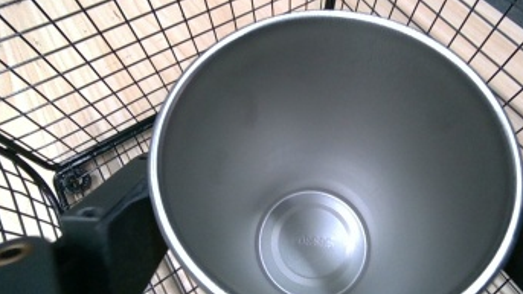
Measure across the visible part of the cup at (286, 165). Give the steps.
True span ~ 7.5 cm
Opposite edges: (150, 165), (522, 165)
Apparent span = 522 - 150 = 372 px
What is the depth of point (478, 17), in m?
0.263
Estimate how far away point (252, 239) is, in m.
0.125
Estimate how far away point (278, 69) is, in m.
0.089
